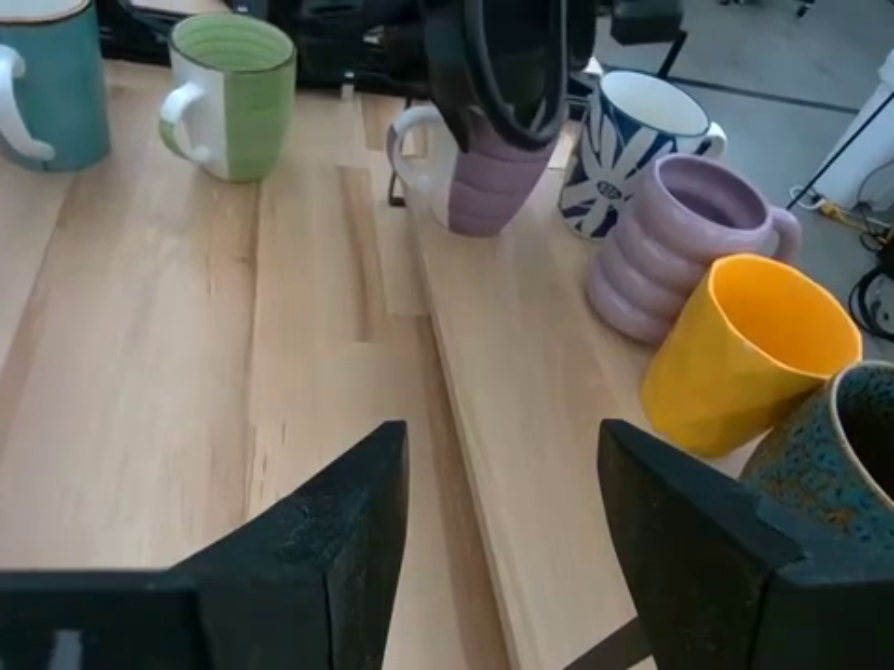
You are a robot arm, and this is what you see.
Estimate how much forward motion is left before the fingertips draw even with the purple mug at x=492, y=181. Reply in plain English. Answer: The purple mug at x=492, y=181 lies ahead of the gripper tips, along the gripper axis, by 31.6 centimeters.
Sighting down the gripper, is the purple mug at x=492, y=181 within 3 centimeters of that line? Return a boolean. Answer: True
